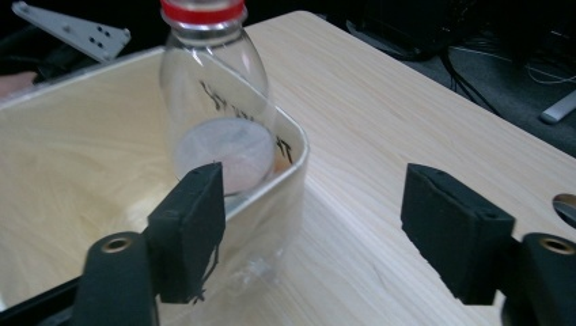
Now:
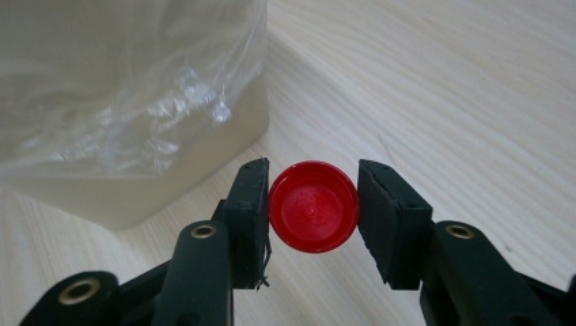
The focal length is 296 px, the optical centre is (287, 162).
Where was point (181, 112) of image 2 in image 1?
[247, 283]
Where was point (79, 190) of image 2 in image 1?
out of view
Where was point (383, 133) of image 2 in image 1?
[376, 262]
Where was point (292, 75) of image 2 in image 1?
[302, 205]
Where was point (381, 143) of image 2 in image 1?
[375, 271]
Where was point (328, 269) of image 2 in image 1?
out of view
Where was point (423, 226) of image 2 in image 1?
on the gripper
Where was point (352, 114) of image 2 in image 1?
[351, 243]
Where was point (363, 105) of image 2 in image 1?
[359, 235]
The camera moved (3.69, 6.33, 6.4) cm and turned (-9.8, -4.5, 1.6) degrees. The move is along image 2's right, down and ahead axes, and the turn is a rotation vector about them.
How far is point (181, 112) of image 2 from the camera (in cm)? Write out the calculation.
Match in image 1: (247, 283)
Lens distortion: small
With the camera's turn undone = (247, 283) rotated by (9.8, 4.5, -1.6) degrees = (274, 227)
Disparity in y = 227 - 112 = 115 px
Pixels from centre = 227 - 162 = 65 px
Depth = (focal length * move down - pixels from centre * move ahead) / disparity = (296 * 6.33 - 65 * 6.4) / 115 = (1873.68 - 416) / 115 = 1457.68 / 115 = 12.7 cm
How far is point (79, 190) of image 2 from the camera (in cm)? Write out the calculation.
Match in image 1: out of view, so can't triangulate
Depth ~ 13.6 cm
